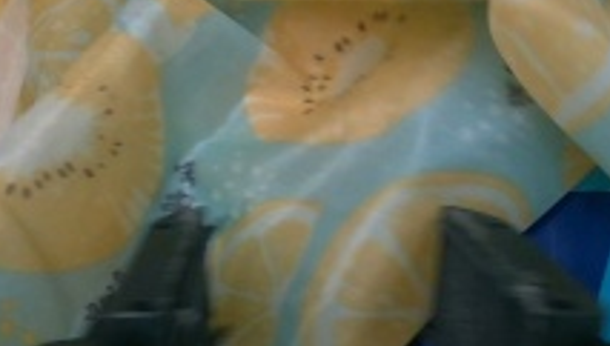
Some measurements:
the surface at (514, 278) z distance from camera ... 8 centimetres.
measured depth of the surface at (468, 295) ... 8 centimetres.
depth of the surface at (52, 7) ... 11 centimetres.
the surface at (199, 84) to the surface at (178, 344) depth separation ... 3 centimetres.
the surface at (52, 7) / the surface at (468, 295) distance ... 8 centimetres.
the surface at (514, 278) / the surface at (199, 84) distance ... 6 centimetres.
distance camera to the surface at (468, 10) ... 10 centimetres.
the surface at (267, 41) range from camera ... 11 centimetres.
